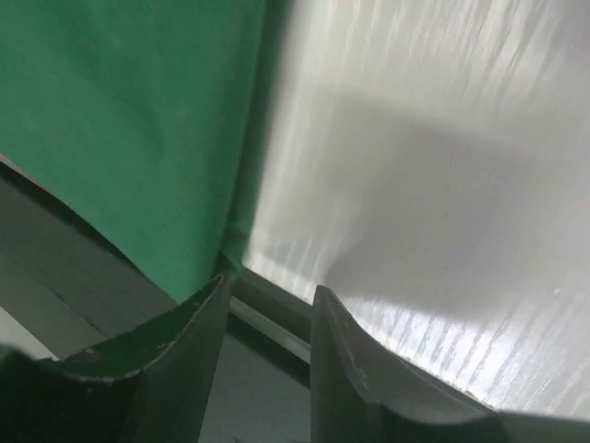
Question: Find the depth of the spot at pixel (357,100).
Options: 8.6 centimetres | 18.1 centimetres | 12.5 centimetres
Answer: 12.5 centimetres

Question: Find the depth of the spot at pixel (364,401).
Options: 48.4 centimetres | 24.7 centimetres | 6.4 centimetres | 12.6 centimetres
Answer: 6.4 centimetres

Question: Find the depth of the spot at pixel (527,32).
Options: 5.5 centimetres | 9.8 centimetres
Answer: 9.8 centimetres

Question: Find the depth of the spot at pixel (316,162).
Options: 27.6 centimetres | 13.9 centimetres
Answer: 13.9 centimetres

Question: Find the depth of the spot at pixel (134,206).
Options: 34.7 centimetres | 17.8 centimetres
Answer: 17.8 centimetres

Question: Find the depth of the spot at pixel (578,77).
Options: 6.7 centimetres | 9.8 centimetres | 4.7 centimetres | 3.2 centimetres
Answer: 9.8 centimetres

